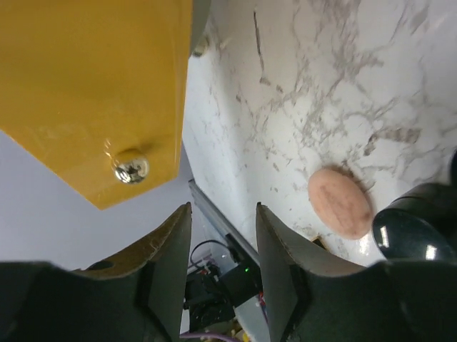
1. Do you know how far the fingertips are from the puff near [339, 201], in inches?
4.1
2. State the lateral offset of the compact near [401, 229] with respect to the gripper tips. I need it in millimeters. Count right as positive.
91
